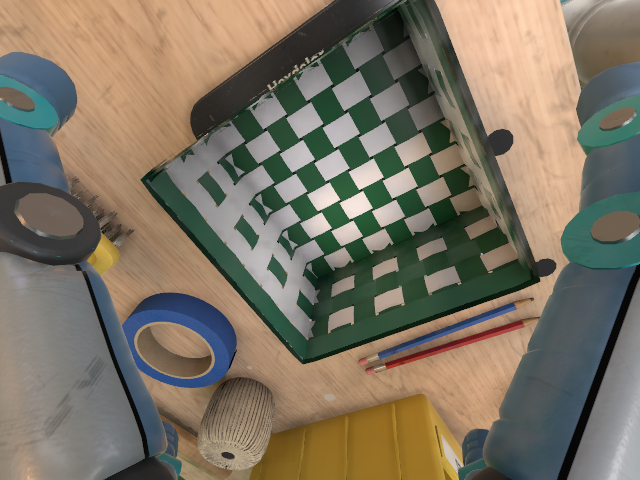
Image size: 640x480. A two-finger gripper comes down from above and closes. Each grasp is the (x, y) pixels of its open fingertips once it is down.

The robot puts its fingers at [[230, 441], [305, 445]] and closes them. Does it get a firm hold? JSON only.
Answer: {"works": false, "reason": "finger_hits_object"}

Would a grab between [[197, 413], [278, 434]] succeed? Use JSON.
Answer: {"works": true}

